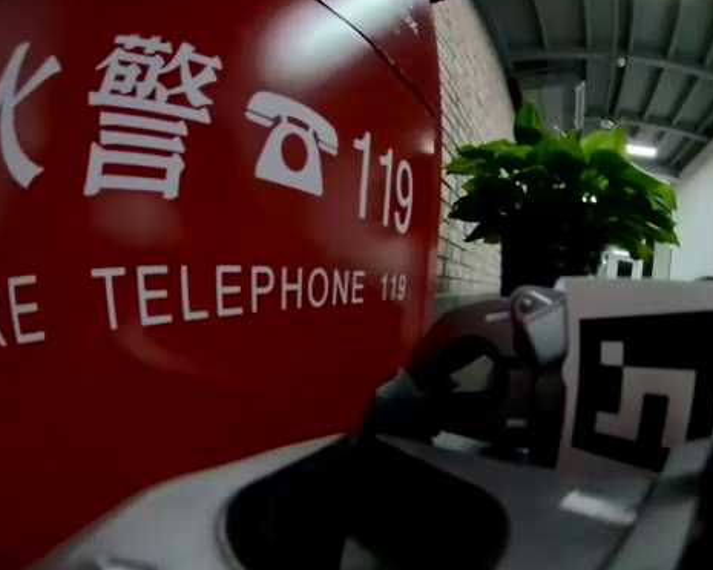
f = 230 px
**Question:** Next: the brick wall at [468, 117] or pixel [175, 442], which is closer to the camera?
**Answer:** I'd say pixel [175, 442].

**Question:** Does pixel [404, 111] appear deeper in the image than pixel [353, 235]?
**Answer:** Yep

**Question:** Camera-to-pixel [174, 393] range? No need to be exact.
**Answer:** Pixel [174, 393] sits about 60 mm away.

